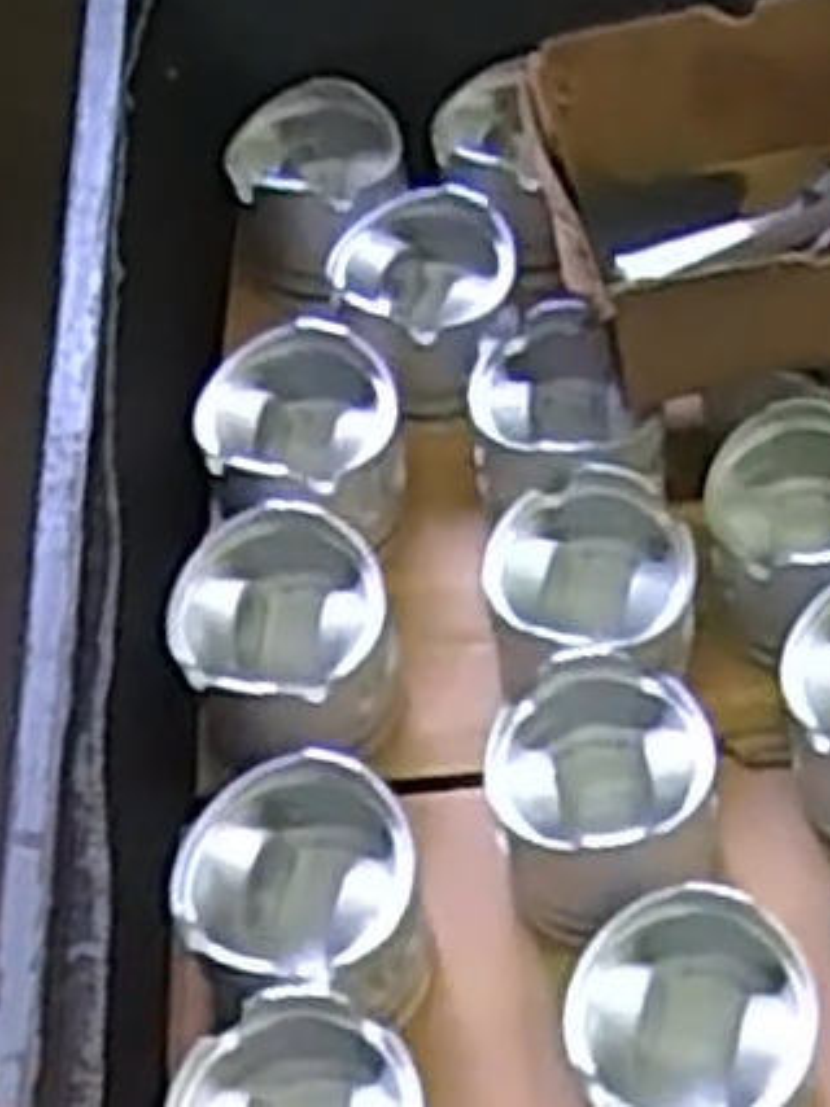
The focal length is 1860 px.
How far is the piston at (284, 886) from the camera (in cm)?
75.4
